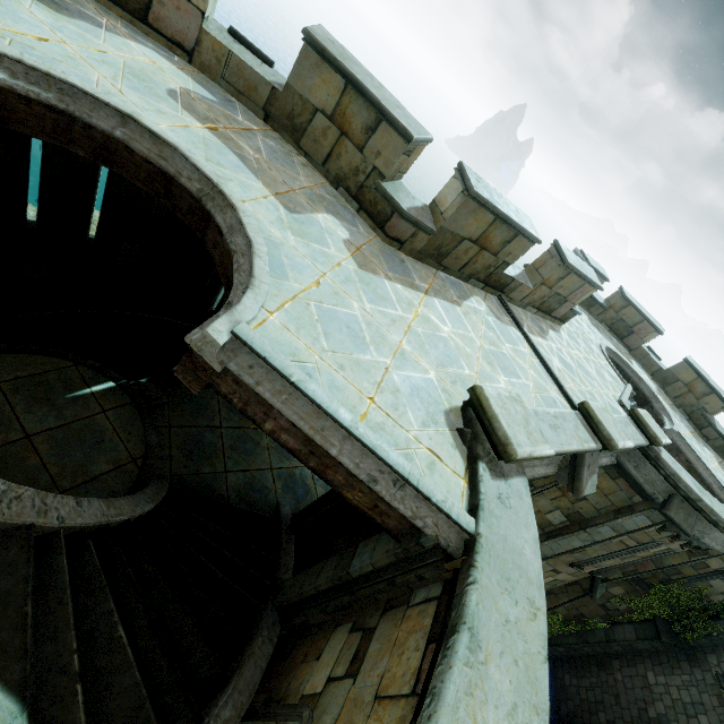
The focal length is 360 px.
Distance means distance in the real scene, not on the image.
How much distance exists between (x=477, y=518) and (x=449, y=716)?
1.41 meters

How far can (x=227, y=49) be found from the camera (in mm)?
5500

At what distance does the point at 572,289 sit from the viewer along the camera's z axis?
9.07 m

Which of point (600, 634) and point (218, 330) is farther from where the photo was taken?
point (600, 634)

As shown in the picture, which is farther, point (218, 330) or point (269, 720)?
point (269, 720)

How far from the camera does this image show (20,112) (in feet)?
11.5

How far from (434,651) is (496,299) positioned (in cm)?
709

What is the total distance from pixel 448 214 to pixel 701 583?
16449 mm

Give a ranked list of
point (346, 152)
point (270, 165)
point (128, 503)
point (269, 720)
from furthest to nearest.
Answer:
point (346, 152) > point (270, 165) > point (128, 503) > point (269, 720)

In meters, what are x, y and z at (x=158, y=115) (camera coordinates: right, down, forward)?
(-2.35, -2.85, 4.19)

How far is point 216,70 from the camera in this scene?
224 inches

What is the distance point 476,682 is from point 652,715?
57.7ft

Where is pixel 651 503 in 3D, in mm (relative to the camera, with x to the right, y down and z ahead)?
(7099, 3487, 8891)

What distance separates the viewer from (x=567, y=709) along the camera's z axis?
14.6m

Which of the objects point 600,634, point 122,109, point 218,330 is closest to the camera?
point 218,330

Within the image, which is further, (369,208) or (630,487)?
(630,487)

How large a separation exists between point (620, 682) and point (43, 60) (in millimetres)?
22715

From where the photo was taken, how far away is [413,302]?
17.6 ft

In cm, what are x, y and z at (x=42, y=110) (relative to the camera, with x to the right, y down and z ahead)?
(-312, -246, 354)

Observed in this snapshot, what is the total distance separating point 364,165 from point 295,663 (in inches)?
267

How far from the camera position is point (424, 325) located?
16.9ft

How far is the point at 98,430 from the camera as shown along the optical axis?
597 cm

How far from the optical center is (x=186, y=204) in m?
4.17
